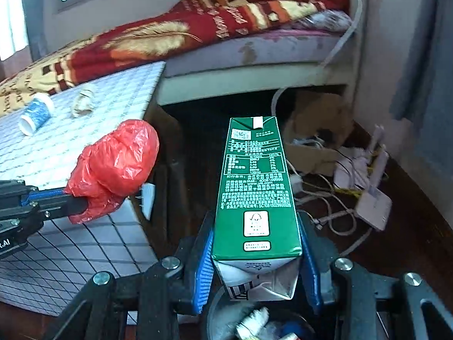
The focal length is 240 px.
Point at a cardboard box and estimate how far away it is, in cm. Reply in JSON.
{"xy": [256, 247], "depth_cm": 9.0}
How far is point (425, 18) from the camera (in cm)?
36.3
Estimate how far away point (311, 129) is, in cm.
100.0
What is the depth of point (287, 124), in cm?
96.7
